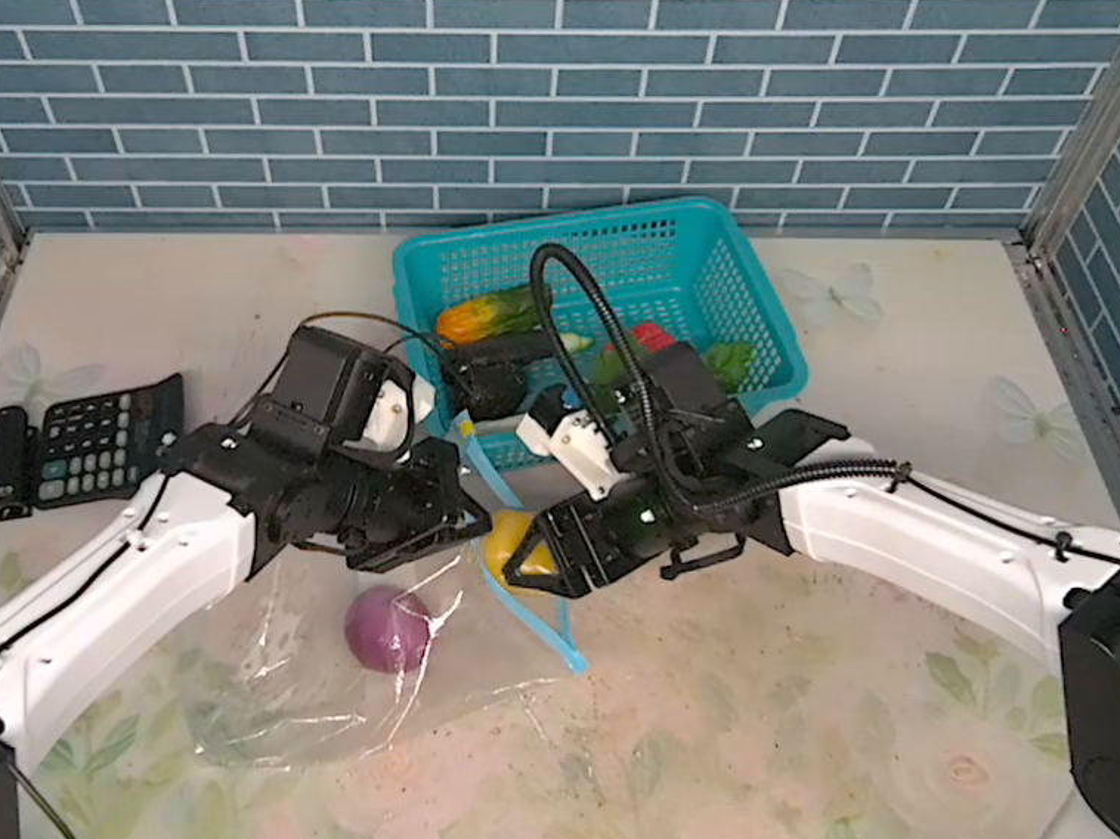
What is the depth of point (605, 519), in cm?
77.5
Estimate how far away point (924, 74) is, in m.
1.11
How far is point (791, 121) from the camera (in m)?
1.15
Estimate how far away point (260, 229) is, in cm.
126.3
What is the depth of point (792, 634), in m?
0.94
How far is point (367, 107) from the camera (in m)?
1.13
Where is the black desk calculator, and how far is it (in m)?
(71, 429), 1.048 m
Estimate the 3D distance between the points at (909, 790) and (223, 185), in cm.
89.6
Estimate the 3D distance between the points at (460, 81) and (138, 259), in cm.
42.3
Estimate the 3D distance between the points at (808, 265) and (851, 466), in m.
0.63
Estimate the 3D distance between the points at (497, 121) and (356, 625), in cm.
55.0
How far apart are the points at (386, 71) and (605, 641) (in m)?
0.59
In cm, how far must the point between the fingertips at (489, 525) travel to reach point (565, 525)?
7.5
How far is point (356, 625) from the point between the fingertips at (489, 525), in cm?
14.8
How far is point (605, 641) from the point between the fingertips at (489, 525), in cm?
18.8
